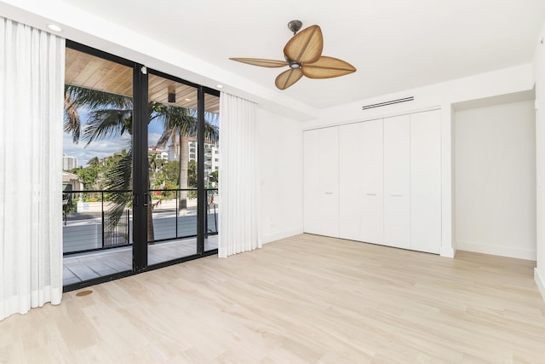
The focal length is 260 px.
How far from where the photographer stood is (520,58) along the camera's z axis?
10.9 ft

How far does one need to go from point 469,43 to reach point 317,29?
2091mm

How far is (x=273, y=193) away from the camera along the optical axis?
522cm

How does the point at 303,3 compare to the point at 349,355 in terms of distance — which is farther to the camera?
the point at 303,3

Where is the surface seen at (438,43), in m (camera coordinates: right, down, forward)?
(1.90, -1.58, 2.99)

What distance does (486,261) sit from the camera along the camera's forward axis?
3873mm

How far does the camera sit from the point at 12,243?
2266mm

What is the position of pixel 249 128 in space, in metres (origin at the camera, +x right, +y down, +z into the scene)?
(-0.39, -0.92, 4.49)

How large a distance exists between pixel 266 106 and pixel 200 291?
132 inches

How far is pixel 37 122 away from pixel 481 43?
4680mm

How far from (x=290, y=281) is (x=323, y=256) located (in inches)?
47.1

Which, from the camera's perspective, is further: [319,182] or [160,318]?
[319,182]

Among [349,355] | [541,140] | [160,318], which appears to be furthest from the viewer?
[541,140]

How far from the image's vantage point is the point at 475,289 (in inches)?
112

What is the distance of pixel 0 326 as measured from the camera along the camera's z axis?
81.3 inches

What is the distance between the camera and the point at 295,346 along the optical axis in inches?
74.0

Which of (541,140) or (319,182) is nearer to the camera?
(541,140)

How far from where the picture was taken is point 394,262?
151 inches

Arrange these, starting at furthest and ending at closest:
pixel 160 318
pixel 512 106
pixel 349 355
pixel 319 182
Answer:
pixel 319 182 → pixel 512 106 → pixel 160 318 → pixel 349 355

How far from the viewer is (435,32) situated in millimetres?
2768

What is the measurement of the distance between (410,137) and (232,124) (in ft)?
9.95

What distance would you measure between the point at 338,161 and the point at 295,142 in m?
1.04

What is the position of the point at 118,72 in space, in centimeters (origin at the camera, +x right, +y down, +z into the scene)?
(-190, -134, 322)
